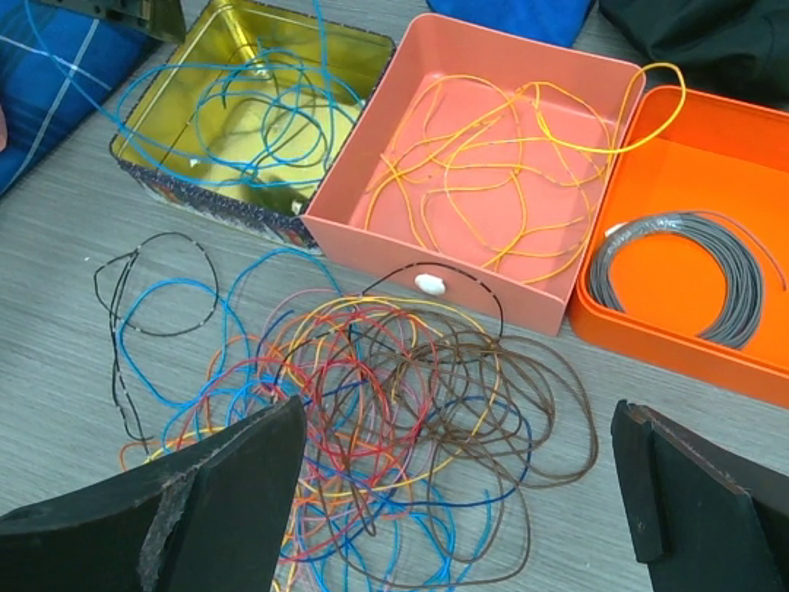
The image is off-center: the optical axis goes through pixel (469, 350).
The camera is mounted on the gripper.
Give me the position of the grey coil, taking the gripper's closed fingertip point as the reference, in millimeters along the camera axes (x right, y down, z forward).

(187, -35, 244)

